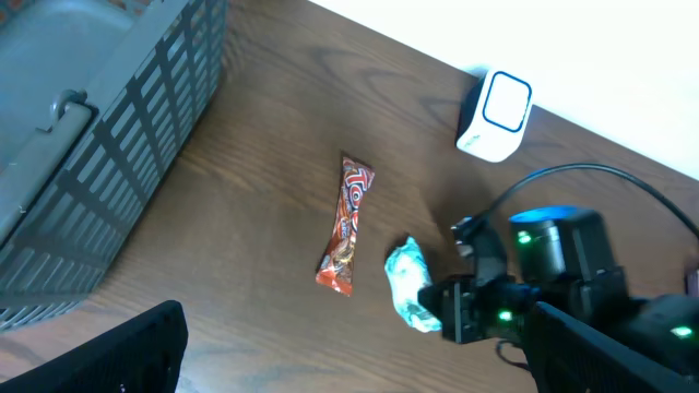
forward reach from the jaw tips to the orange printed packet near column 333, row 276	11.5 inches
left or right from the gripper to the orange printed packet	Left
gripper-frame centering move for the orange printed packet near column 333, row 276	Left 0.9 inches, down 8.6 inches
